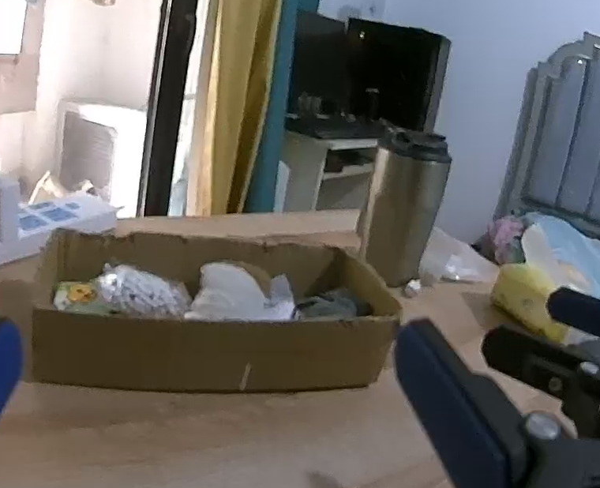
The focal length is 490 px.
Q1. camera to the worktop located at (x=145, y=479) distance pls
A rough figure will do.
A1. About 25 centimetres.

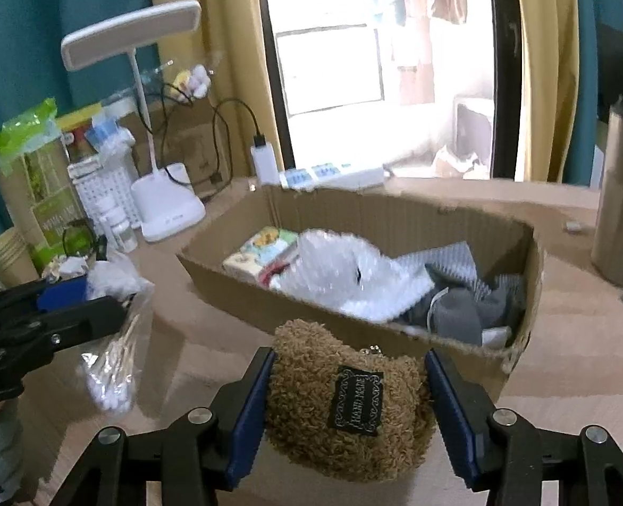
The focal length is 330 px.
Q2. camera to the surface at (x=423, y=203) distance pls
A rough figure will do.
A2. About 25 centimetres.

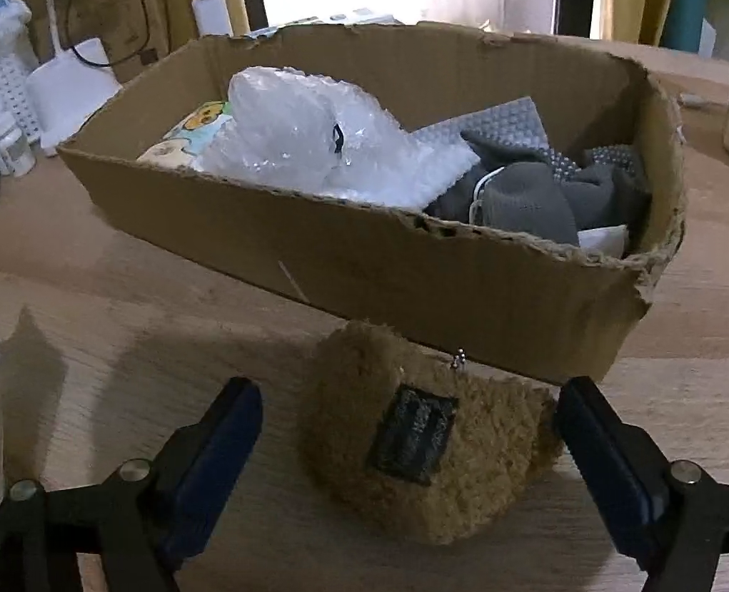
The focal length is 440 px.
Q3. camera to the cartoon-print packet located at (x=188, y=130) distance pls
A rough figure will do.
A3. About 23 centimetres.

